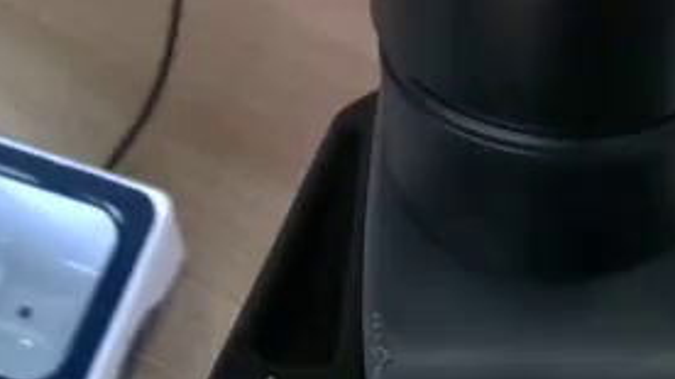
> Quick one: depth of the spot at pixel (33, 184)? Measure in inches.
Looks like 12.9 in.
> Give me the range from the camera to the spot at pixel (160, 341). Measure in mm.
Estimated at 377 mm.
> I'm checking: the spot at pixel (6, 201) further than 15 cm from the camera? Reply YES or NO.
YES
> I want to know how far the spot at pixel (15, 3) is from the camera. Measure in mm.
Approximately 434 mm.
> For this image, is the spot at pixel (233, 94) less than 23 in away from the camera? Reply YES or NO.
YES
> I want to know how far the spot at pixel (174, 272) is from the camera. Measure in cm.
It's 38.2 cm away.
